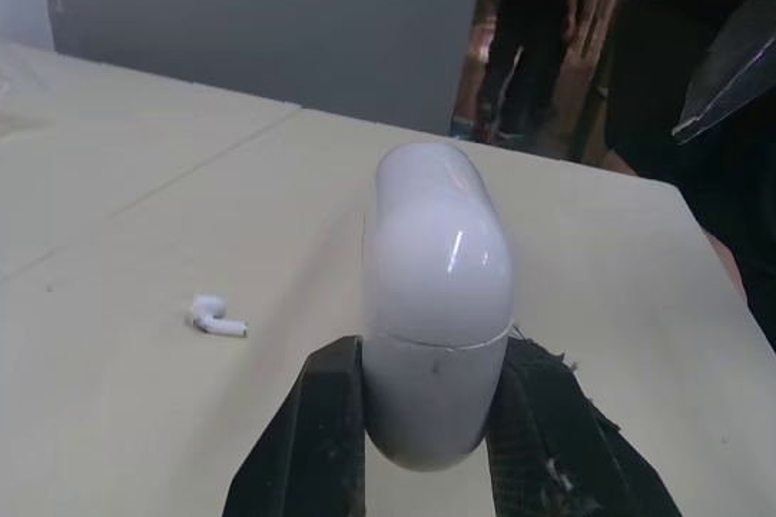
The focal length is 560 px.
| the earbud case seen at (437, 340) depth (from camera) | 0.071 metres. |
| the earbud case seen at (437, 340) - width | 0.019 metres. |
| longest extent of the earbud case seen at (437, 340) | 0.051 metres. |
